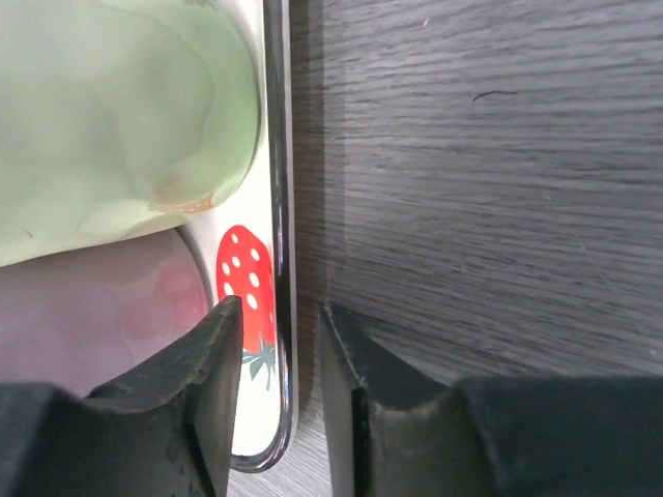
Between the point at <660, 83> and the point at <355, 270>, which is at greater depth? -> point at <355, 270>
Check the photo: how much farther is the point at <289, 342> than the point at <632, 205>, in m? -> 0.05
How far is the point at <184, 204> from me, looking through this camera, in m? -> 0.14
Range to the point at <254, 50>, in m? -> 0.14
Please tell me the depth of the point at <162, 210> as seen from the camera. [m] -> 0.14
